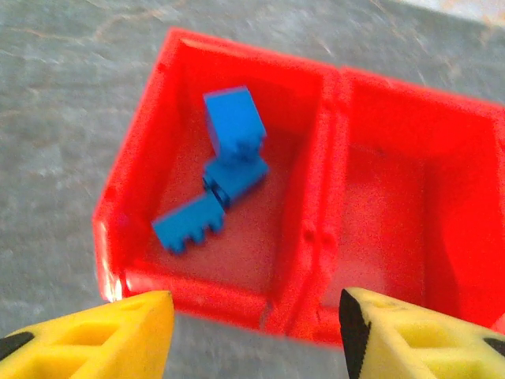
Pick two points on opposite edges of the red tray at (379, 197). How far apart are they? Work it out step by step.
True size ~ 17.9 cm
Edges: (284, 334), (338, 70)
Size in pixels = sqrt((338 - 284)**2 + (334 - 70)**2) = 269 px
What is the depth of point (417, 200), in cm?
27.1
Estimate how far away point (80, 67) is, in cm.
28.9
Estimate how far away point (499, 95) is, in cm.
32.3
